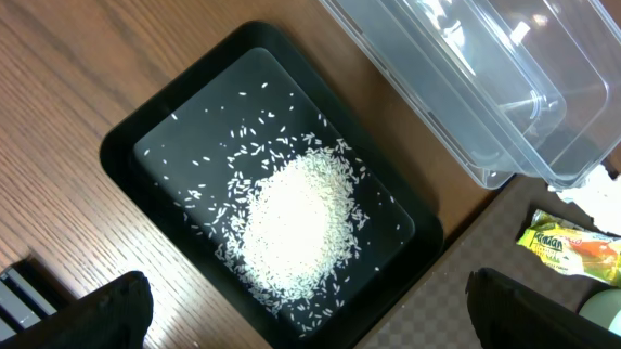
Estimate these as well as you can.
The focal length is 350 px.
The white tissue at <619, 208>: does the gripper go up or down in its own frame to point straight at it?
Down.
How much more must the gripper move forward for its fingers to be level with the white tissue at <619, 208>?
0.253 meters.
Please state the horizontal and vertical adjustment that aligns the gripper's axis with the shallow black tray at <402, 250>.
0.097 meters right and 0.163 meters down.
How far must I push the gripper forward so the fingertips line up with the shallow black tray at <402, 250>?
0.211 meters.
